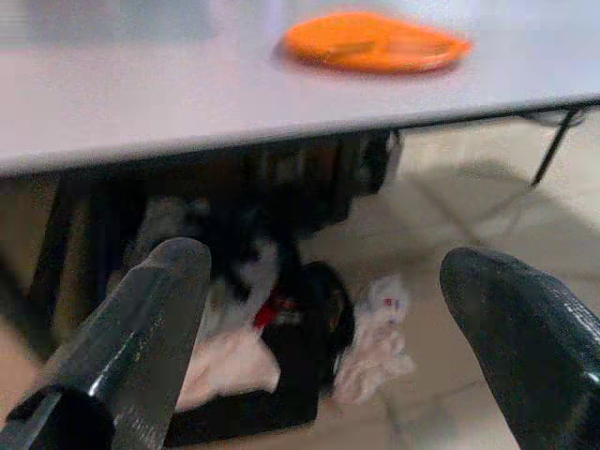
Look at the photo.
1. What is the distance between the camera and the surface at x=26, y=299?
about 43.8 centimeters
2. The surface at x=243, y=377 vs the surface at x=310, y=402: is the first one farther from the camera?
no
3. Less than 30 centimeters from the camera: is that where the surface at x=450, y=49 is?
no
4. The surface at x=450, y=49 to the surface at x=426, y=102, how far?
about 15.5 centimeters
